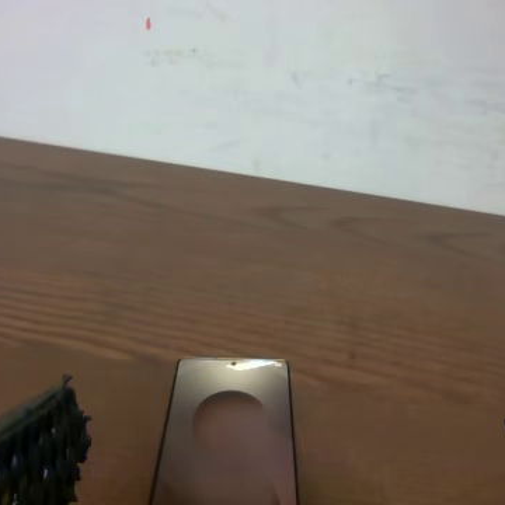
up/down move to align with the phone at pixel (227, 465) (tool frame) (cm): down 14.8
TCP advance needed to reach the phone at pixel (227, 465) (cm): 10.7
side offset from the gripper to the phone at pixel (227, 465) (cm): left 4.6
